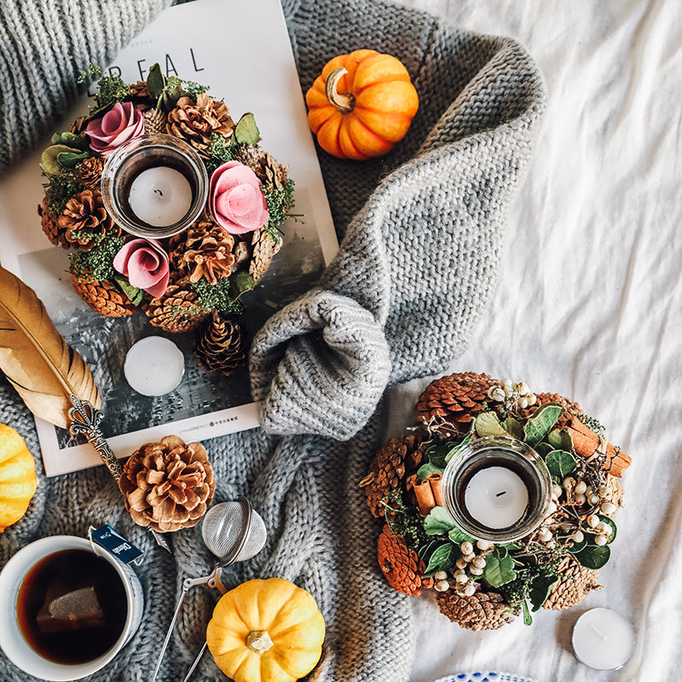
Q: Is the breadth of the glass votive holder at pixel x=497, y=489 smaller than 4 cm?
(A) Yes (B) No
A: B
Q: How long is the pine cone wreath candle holder at pixel x=169, y=228 physically?
(A) 19.3 cm (B) 32.9 cm
A: A
Q: Distance of the pine cone at pixel x=168, y=484 from the lens?
(A) 16.3 cm (B) 32.4 cm (C) 64.7 cm
A: C
Q: Would the white tea light candle at pixel x=603, y=638 make it through a 7.9 cm-wide passage?
(A) No (B) Yes
A: B
Q: Does the orange pumpkin at pixel x=361, y=105 measure less than 3 cm from side to side?
(A) No (B) Yes
A: A
Q: Judging from the image, how far is the pine cone wreath candle holder at pixel x=169, y=228 from the pine cone at pixel x=168, y=484?
(A) 30.8 cm (B) 61.0 cm (C) 120.5 cm (D) 15.6 cm
A: D
Q: Would the pine cone at pixel x=168, y=484 make it through a 8 cm-wide passage?
(A) No (B) Yes
A: B
